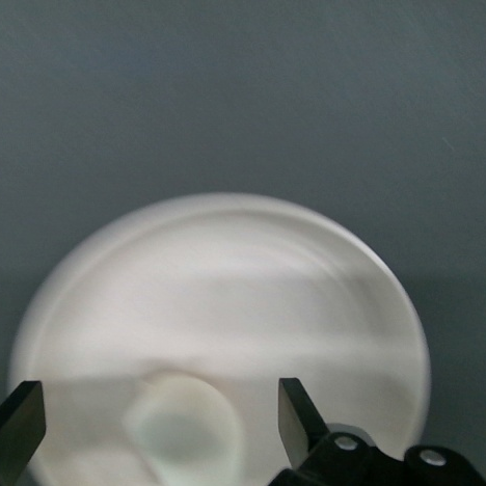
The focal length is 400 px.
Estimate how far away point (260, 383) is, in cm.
22.0
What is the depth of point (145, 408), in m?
0.215
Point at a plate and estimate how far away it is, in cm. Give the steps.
Pixel: (268, 280)
Opposite edges: (14, 346), (427, 346)
Apparent size = 427 - 14 = 413 px
True size ~ 22.5 cm
Distance from the camera = focal length * true size / apparent size = 400 * 22.5 / 413 = 21.8 cm
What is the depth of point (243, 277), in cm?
20.7
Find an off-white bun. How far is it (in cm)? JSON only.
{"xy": [183, 432], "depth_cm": 22.1}
